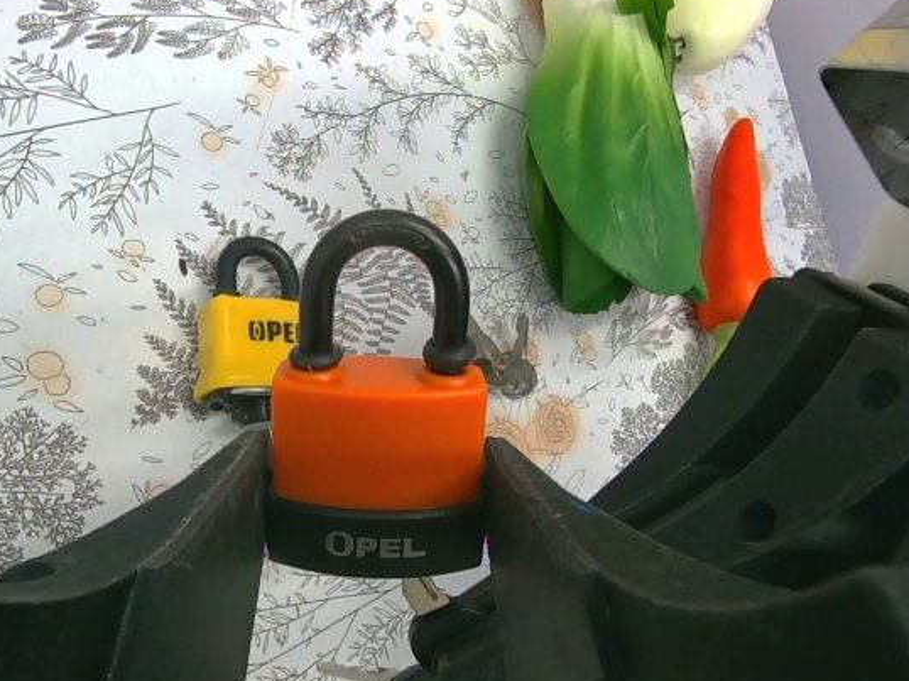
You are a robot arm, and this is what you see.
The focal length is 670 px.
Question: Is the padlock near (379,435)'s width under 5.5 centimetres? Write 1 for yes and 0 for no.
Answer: 1

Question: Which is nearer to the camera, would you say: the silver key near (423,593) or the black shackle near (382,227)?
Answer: the black shackle

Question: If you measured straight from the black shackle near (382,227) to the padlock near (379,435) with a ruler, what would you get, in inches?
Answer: That's roughly 1.5 inches.

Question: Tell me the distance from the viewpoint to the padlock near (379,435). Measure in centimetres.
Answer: Its depth is about 12.4 centimetres.

